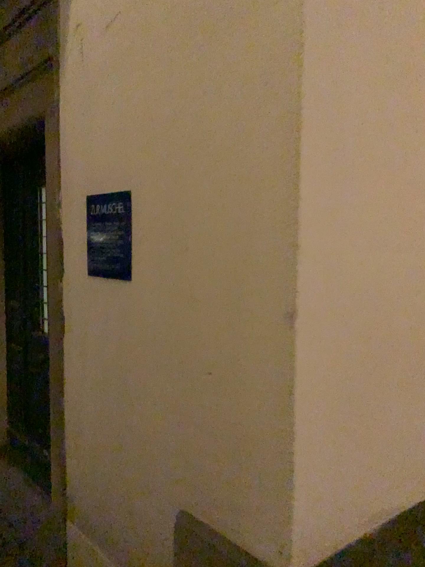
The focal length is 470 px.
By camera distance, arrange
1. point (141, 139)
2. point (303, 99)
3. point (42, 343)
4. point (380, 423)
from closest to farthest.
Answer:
point (303, 99) < point (380, 423) < point (141, 139) < point (42, 343)

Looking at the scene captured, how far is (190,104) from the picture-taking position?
122 cm

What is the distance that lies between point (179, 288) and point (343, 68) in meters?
0.67

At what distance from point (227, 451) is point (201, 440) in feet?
0.33

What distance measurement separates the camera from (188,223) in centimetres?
125

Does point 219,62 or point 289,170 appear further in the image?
point 219,62

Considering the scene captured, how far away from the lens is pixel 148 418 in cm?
143

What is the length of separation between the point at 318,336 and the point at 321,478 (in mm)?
342

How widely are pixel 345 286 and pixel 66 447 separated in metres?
1.37

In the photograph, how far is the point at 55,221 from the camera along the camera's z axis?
1.89m

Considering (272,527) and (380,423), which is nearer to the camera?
(272,527)

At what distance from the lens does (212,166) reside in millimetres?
1172

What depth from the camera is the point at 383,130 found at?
45.2 inches

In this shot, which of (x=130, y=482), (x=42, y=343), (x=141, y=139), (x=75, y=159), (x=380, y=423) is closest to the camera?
(x=380, y=423)

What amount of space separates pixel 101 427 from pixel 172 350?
540 millimetres

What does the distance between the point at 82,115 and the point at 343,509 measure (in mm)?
1488

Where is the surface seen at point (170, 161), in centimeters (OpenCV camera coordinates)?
(-11, -32, 130)

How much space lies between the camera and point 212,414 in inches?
47.8

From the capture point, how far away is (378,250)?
1.17 meters

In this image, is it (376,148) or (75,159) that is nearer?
(376,148)

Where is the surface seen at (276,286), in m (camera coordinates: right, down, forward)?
(0.14, 0.02, 1.03)

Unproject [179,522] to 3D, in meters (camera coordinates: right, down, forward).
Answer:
(-0.09, 0.69, 1.31)

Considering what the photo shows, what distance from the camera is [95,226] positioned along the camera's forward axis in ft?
5.29
